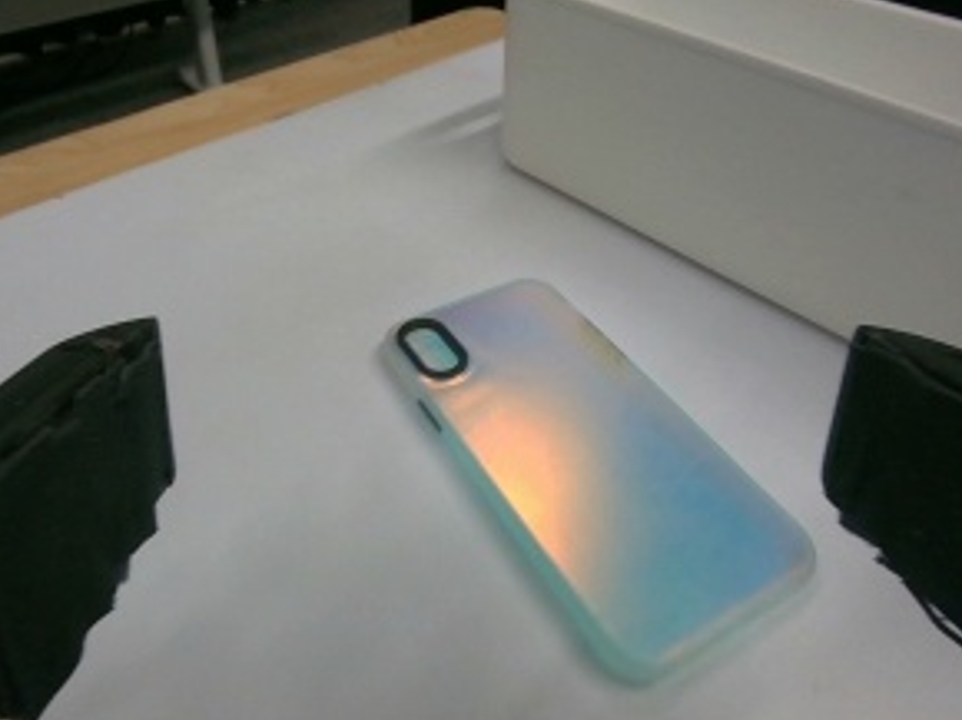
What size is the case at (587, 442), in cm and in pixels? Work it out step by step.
Actual span ~ 15.1 cm
Opposite edges: (480, 292), (725, 635)
Span in pixels = sqrt((725 - 480)**2 + (635 - 292)**2) = 422 px
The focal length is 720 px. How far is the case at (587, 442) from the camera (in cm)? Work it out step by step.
Depth = focal length * actual span / span in pixels = 720 * 15.1 / 422 = 25.8 cm
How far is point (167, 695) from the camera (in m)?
0.179
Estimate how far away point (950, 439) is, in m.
0.075
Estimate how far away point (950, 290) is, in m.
0.241
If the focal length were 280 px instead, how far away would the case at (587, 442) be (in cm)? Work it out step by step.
Depth = focal length * actual span / span in pixels = 280 * 15.1 / 422 = 10.0 cm
